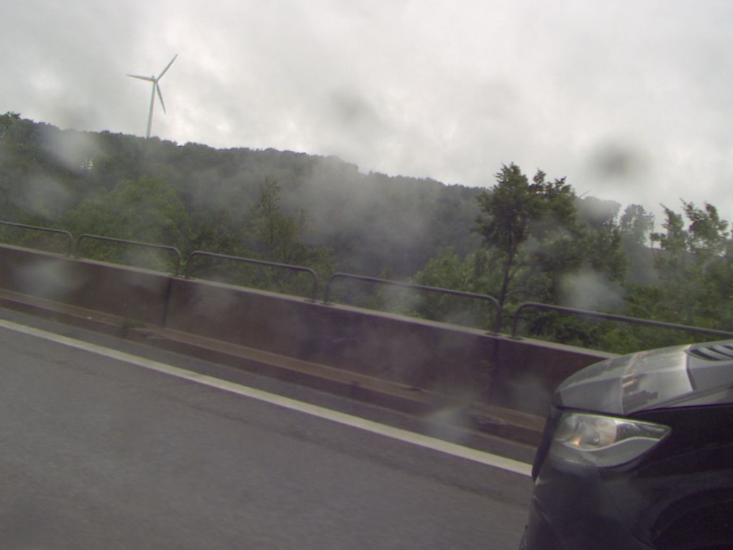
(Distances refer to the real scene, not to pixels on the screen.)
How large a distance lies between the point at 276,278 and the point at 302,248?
1.27 meters

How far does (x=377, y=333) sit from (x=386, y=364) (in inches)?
14.8

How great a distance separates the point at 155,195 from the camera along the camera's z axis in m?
32.2

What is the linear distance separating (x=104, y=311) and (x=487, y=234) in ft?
24.9

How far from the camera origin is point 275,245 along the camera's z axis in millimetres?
24095

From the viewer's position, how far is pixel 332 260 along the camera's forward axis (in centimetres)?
2523

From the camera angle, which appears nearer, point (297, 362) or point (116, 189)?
point (297, 362)

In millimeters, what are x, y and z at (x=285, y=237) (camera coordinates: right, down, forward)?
(-2552, -1155, 22644)

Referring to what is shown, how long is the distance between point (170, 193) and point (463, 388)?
2745cm

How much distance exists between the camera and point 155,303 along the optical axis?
10.4 m

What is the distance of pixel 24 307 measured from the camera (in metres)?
10.8

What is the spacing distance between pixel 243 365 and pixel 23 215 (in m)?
31.4

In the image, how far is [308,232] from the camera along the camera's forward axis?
24.8 m

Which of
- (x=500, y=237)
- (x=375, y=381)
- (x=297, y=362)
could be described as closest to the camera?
(x=375, y=381)

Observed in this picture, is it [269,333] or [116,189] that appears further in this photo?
[116,189]

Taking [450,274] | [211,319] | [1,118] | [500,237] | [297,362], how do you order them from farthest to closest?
[1,118] → [450,274] → [500,237] → [211,319] → [297,362]

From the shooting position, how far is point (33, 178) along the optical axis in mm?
34016

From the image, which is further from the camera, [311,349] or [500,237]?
[500,237]

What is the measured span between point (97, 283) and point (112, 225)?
2065 centimetres

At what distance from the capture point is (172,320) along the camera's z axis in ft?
33.2

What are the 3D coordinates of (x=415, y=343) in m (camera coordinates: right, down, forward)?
(0.55, 0.73, 8.02)

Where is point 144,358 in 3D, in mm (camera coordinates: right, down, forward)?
(-2566, 936, 8322)

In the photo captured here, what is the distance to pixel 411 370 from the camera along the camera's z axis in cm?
802
